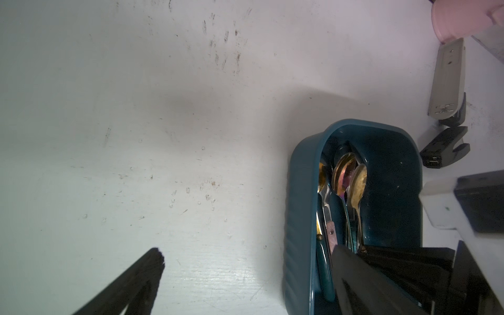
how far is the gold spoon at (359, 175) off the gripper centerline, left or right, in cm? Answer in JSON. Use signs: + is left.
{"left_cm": -13.9}
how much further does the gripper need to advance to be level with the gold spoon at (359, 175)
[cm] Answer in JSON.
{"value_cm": 12.6}
